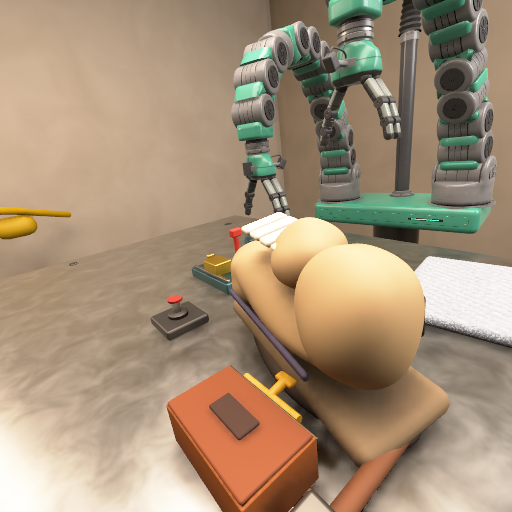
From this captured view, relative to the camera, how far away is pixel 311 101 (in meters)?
1.017

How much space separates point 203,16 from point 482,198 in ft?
7.913

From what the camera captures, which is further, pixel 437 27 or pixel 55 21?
pixel 55 21

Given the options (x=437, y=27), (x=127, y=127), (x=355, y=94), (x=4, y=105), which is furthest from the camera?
(x=355, y=94)

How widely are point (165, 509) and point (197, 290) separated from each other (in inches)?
17.22

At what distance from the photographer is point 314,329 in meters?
0.232

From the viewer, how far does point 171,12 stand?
2.122m

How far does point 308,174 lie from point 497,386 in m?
2.686

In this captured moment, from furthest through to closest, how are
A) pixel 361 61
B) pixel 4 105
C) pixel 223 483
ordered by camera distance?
pixel 4 105 → pixel 361 61 → pixel 223 483

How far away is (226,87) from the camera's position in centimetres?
250.3

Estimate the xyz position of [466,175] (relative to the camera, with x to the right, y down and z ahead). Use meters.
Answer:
(0.631, -0.241, 0.891)

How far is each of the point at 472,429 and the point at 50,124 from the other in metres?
2.328

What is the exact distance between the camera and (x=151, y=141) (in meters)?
2.206

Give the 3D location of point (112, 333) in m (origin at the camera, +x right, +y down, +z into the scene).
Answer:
(-0.260, 0.140, 0.538)

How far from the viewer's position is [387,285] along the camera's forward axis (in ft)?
0.696

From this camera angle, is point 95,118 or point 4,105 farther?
point 95,118

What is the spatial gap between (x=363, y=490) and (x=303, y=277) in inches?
6.78

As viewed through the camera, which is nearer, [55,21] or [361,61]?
[361,61]

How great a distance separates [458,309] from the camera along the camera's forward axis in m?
0.453

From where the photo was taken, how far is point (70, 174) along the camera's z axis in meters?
1.929

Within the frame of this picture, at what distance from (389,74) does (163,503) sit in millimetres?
2511

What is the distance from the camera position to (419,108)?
1964mm

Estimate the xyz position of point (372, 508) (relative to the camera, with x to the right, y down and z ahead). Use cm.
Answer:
(9.4, 20.4, 24.1)
